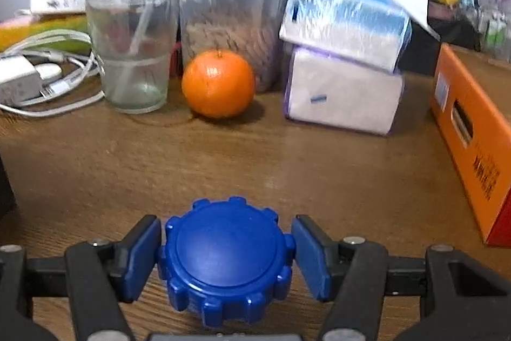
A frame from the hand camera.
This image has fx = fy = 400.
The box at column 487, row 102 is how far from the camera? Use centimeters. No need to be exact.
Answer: 26 cm, roughly.
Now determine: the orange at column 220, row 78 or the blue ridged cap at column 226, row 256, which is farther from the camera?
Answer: Farther: the orange
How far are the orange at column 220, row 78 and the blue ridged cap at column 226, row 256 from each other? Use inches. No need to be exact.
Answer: Straight line: 9 in.
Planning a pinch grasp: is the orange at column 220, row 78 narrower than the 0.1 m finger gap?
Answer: Yes.
